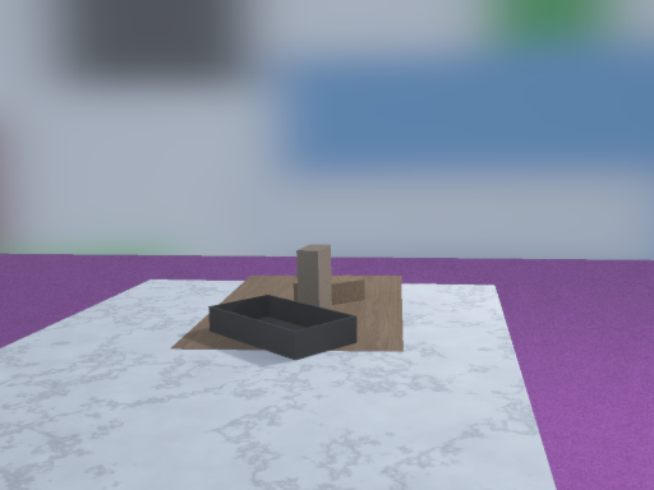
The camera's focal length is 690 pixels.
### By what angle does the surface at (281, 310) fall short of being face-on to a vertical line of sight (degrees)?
90 deg

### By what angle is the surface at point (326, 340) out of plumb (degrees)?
0 deg

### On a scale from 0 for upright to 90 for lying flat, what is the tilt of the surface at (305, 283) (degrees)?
0 deg

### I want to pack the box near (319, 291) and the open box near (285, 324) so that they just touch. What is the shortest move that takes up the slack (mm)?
26 millimetres

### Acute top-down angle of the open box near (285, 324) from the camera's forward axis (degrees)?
42 deg

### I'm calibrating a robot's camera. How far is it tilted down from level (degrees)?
8 deg

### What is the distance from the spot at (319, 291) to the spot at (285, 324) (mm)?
81 millimetres

